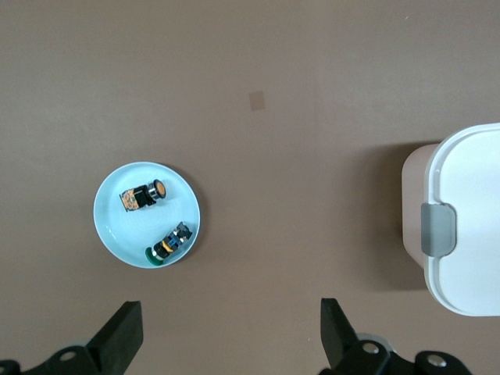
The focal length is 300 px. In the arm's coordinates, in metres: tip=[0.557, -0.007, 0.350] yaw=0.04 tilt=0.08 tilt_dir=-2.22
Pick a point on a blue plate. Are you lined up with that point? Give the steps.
Blue plate: at (143, 234)
Spot straight below the gripper: (257, 195)
Error right in the image ≈ -0.204 m
Error up in the image ≈ -0.068 m
Image right, in the arm's axes = (cos(yaw), sin(yaw)) = (cos(0.04), sin(0.04)) = (0.999, 0.040)
Image up, in the arm's axes = (-sin(yaw), cos(yaw)) = (-0.040, 0.999)
Move = error right * image right + error up * image up = -0.204 * (0.999, 0.040) + (-0.068) * (-0.040, 0.999) = (-0.201, -0.076) m
New position = tip + move = (0.557, -0.007) + (-0.201, -0.076) = (0.356, -0.083) m
Distance to move = sqrt((-0.201)^2 + (-0.076)^2) = 0.215 m
Lined up (within 0.02 m)? 0.215 >= 0.02, so no
